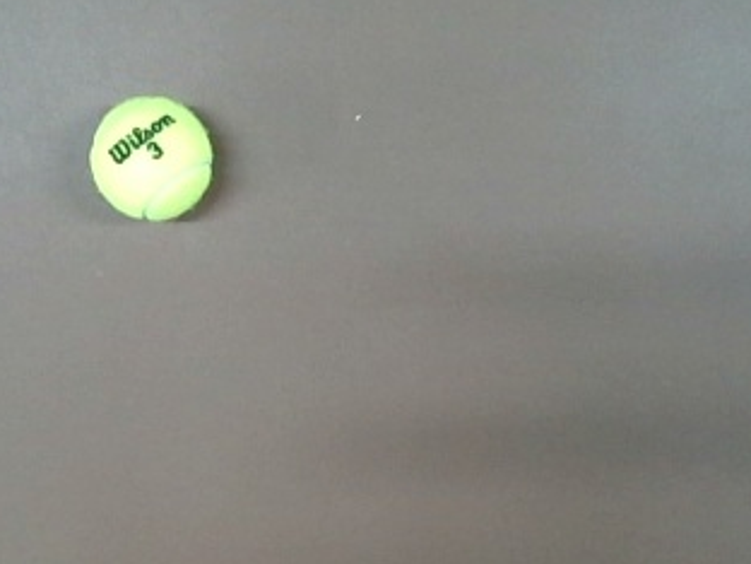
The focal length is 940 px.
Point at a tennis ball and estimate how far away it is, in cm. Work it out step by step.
Pixel: (152, 160)
Edge pixels: (150, 97), (150, 220)
Size in pixels = 220 - 97 = 123 px
Real size ~ 6.6 cm
Depth = focal length * real size / size in pixels = 940 * 6.6 / 123 = 50.4 cm
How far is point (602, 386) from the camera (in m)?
0.595
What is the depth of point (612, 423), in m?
0.601
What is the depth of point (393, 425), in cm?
60.4
